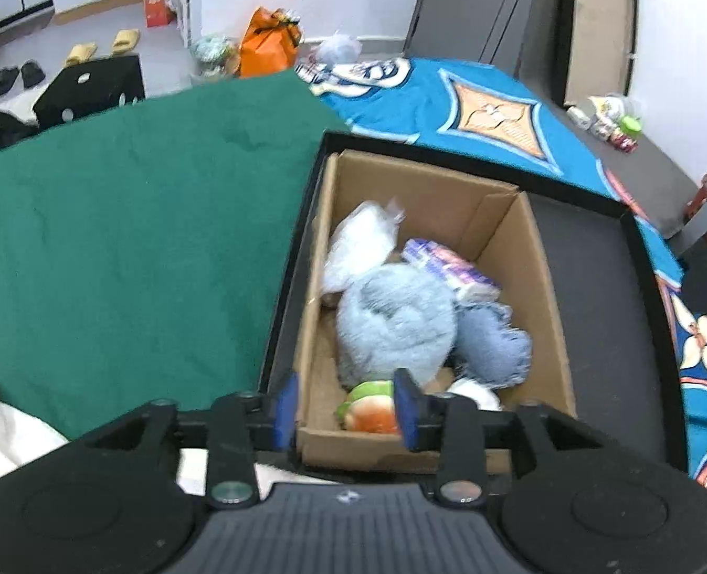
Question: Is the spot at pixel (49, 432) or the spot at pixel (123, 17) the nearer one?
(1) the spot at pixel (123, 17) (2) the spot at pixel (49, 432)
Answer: (2)

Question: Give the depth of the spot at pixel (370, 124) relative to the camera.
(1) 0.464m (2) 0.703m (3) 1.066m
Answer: (1)

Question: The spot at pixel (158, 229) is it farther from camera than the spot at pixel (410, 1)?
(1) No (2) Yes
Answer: (1)

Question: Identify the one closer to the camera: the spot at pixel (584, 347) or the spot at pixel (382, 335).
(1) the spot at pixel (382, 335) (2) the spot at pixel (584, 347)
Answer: (1)

